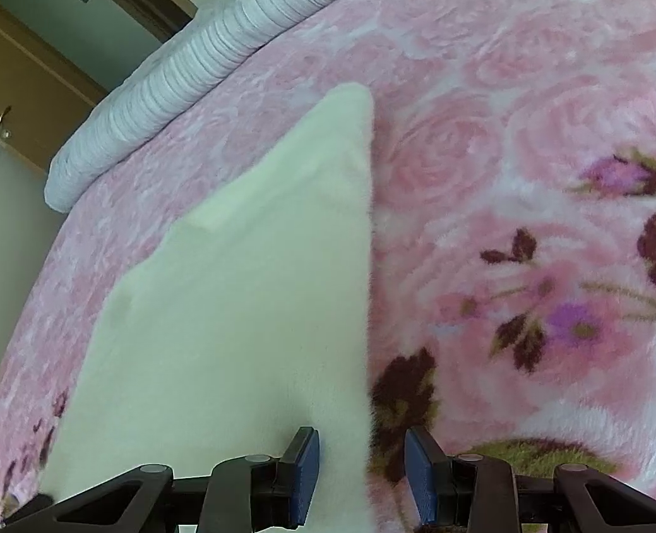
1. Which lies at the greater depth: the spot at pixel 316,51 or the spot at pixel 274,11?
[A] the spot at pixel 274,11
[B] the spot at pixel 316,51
A
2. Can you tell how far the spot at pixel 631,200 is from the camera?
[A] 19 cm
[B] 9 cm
A
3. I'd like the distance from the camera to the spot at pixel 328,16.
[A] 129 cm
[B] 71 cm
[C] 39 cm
B
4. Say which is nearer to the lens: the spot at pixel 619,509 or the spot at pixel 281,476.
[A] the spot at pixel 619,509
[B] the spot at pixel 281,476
A
